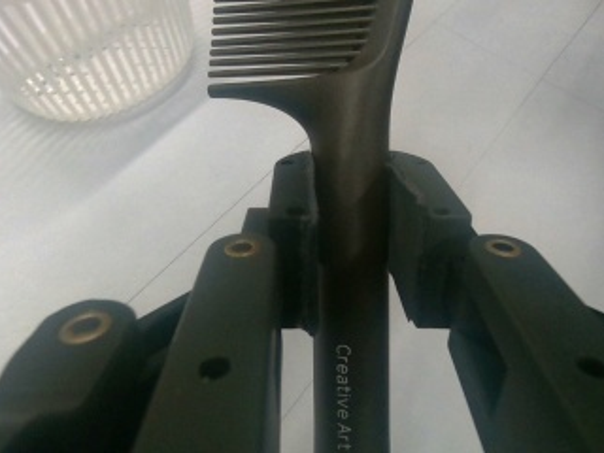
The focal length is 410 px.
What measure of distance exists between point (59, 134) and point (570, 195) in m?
0.311

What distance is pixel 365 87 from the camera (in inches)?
3.55

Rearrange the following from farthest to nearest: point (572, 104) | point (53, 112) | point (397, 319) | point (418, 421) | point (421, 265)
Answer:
point (572, 104) > point (53, 112) > point (397, 319) > point (418, 421) > point (421, 265)

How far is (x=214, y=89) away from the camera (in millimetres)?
93

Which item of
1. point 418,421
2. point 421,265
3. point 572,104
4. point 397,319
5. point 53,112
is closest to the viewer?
point 421,265

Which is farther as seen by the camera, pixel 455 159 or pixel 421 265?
pixel 455 159

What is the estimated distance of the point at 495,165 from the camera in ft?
0.814

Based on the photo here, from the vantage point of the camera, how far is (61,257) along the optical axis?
0.215 m

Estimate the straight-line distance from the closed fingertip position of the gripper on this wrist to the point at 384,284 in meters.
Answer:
0.023

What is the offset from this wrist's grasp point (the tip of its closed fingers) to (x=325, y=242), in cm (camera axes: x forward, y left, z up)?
(-0.9, 0.5, -0.8)

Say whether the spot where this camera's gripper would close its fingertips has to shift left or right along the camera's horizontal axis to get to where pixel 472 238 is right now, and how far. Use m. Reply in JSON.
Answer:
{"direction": "right", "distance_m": 0.023}

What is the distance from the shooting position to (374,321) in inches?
3.81

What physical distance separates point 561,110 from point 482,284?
26.6 cm

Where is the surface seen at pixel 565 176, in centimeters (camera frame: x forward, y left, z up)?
(24.5, -16.4, 3.1)

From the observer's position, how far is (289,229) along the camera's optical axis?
0.081m

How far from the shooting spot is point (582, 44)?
30.6 cm

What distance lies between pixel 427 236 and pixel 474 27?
0.301 m

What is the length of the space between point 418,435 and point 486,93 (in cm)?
22.4

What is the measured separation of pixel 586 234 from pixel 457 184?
0.255 feet

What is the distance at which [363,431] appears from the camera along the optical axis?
97 millimetres

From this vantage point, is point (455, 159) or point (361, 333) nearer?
point (361, 333)

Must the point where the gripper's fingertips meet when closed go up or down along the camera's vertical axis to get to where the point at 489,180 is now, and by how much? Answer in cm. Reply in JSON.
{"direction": "up", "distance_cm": 2.4}

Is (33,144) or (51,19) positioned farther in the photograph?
(33,144)

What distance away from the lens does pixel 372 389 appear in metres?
0.097

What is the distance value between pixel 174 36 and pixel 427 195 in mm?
225

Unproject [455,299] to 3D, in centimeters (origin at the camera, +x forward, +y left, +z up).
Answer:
(8.2, -3.1, -1.5)

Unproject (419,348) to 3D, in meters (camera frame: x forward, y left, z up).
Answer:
(0.194, -0.057, -0.059)
